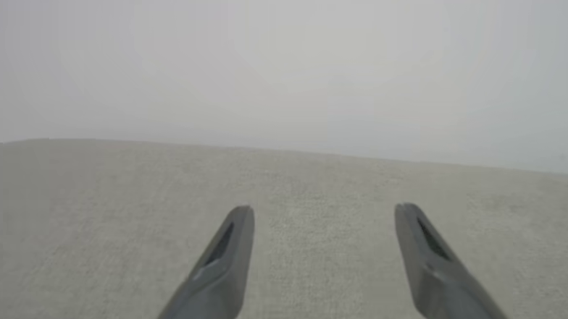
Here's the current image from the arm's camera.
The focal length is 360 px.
Of point [288, 1] and point [363, 269], the more remote from the camera is point [288, 1].
The camera sees point [87, 290] at a depth of 23.1cm.
The range from the camera to point [176, 312] is 6.8cm.
